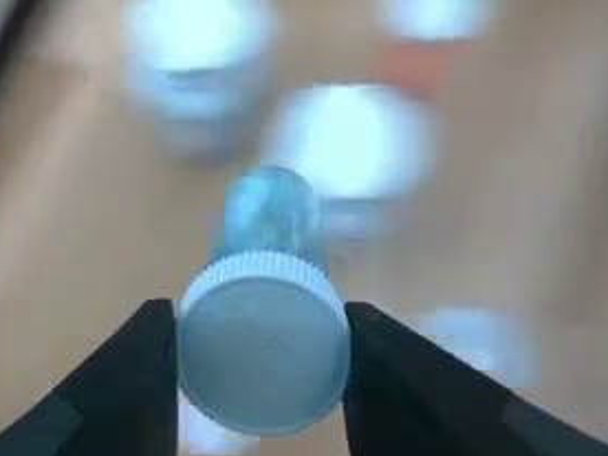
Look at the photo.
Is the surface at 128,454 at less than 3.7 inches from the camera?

yes

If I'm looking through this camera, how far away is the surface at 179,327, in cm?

approximately 9.8 centimeters

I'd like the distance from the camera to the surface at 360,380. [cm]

approximately 9.7 centimeters

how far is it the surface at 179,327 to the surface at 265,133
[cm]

approximately 22.7 centimeters

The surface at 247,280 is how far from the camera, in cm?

approximately 9.7 centimeters

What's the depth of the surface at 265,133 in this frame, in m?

approximately 0.318 meters

